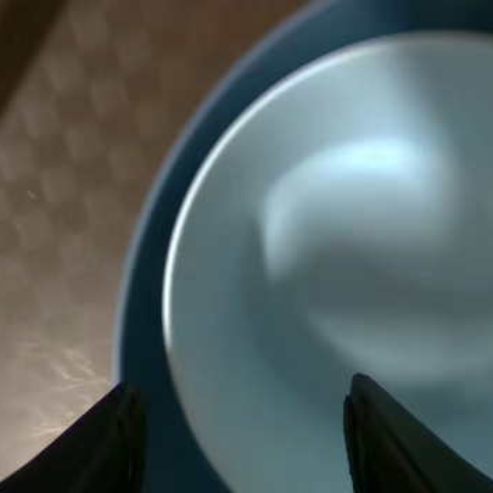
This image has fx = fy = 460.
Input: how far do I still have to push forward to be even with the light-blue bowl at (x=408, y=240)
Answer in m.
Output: 0.062 m.
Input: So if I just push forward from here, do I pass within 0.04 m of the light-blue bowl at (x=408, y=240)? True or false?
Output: False.
